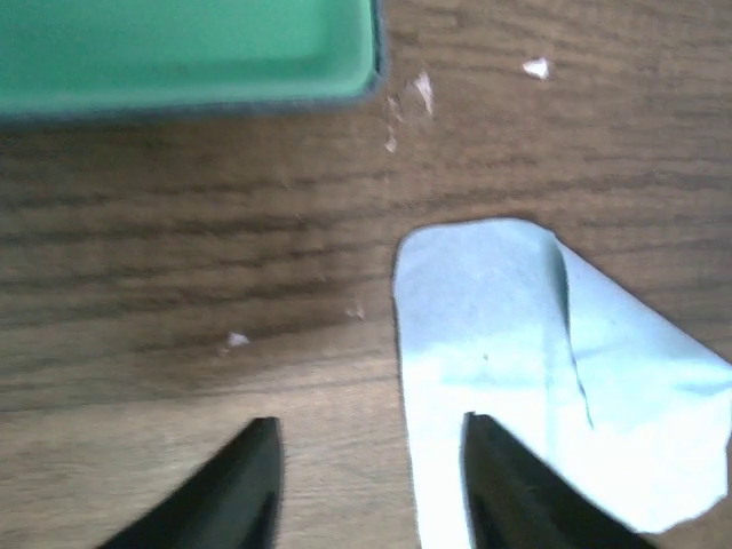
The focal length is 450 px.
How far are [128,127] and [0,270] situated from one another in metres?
0.04

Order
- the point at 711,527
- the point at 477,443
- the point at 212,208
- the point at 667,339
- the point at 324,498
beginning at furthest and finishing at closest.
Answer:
the point at 711,527 > the point at 667,339 > the point at 324,498 > the point at 212,208 > the point at 477,443

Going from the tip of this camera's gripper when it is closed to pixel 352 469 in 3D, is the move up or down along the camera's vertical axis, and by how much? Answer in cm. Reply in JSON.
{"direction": "down", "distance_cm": 2.5}

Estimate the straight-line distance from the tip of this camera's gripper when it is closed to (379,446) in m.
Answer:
0.05

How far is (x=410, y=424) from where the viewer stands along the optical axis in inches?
5.60

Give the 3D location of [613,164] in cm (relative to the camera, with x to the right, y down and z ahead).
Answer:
(8.0, -3.8, 14.7)

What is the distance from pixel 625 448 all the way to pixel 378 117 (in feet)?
0.51

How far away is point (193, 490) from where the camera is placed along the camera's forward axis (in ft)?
0.20

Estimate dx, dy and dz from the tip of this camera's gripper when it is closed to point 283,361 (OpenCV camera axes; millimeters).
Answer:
(-25, -11, 32)

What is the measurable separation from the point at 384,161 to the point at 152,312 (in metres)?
0.07

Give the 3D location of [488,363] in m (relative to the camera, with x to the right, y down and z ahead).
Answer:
(0.039, 0.028, 0.147)

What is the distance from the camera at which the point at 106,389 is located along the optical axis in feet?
0.38

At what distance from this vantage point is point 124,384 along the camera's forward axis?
0.12 metres

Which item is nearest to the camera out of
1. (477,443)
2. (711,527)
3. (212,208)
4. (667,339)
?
(477,443)

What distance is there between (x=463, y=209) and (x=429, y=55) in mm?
44

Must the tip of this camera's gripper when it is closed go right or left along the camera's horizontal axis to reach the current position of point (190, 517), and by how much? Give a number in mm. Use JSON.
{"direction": "left", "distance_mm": 23}

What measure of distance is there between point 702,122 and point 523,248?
8.1 centimetres

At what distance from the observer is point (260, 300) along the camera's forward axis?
12.2 centimetres

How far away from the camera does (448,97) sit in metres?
0.13

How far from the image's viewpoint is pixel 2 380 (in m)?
0.11

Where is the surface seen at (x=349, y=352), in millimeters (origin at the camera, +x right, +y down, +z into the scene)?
(-6, 22, 132)

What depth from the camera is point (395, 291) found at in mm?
133

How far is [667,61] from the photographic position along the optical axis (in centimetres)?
14.5

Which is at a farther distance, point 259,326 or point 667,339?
point 667,339

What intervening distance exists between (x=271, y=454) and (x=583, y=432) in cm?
12.7

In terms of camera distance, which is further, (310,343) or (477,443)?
(310,343)
